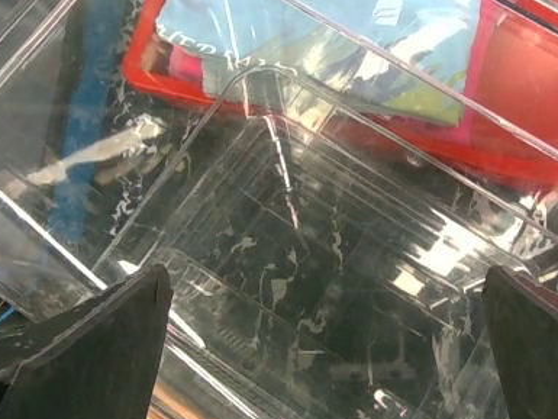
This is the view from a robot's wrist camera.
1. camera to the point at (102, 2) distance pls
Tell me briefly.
Roughly 19.6 cm.
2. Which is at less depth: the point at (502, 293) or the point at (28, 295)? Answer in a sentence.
The point at (502, 293) is closest.
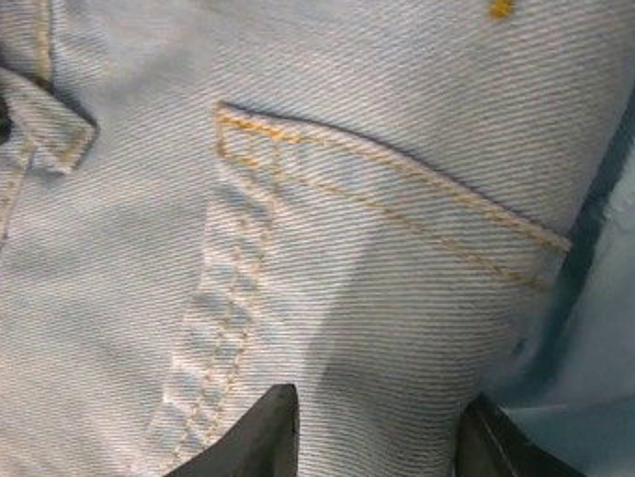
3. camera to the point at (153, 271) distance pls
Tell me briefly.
Roughly 18.3 cm.
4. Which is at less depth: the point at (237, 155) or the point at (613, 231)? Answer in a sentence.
The point at (613, 231) is closest.
